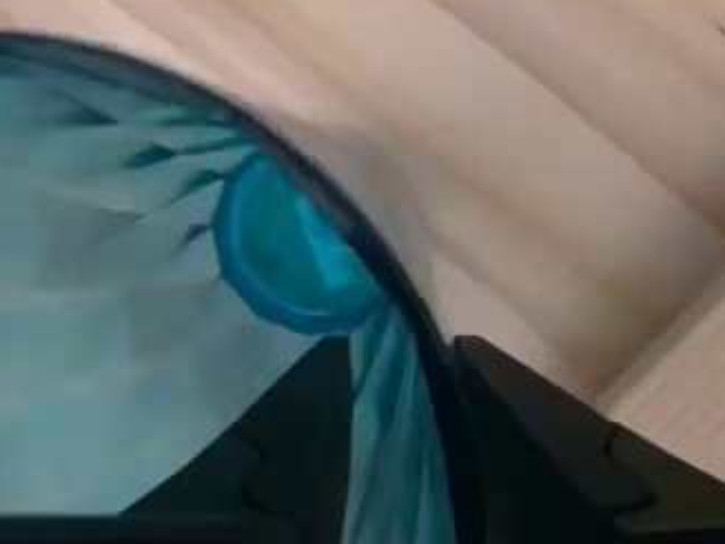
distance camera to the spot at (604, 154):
20.3 centimeters.
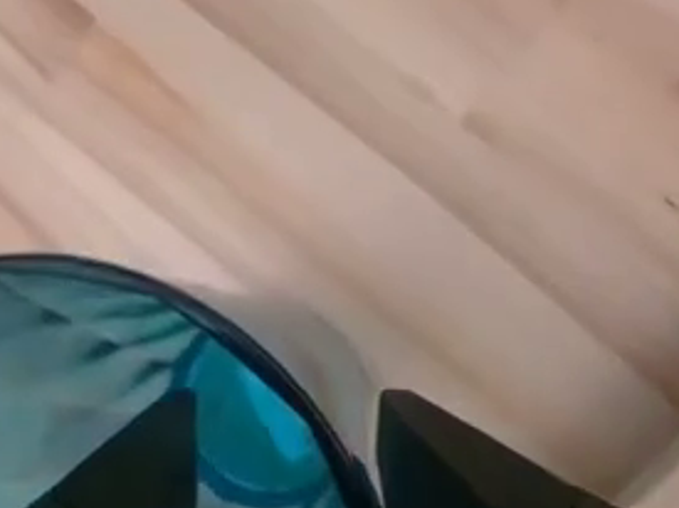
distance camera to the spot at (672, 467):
19.5 centimeters.
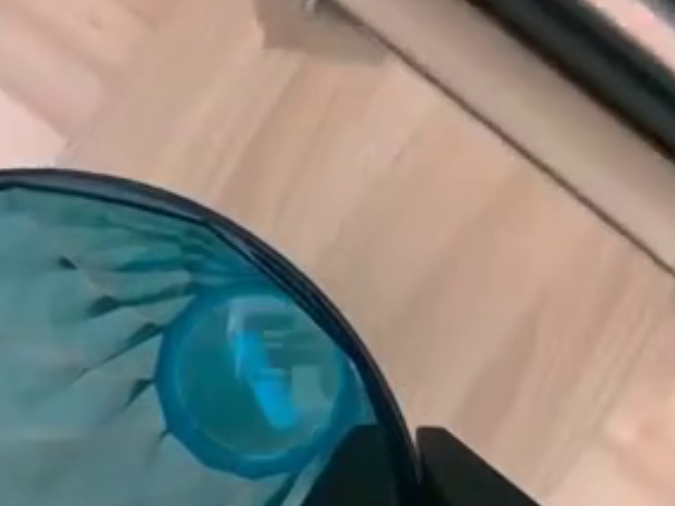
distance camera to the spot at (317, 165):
25.3 centimeters.
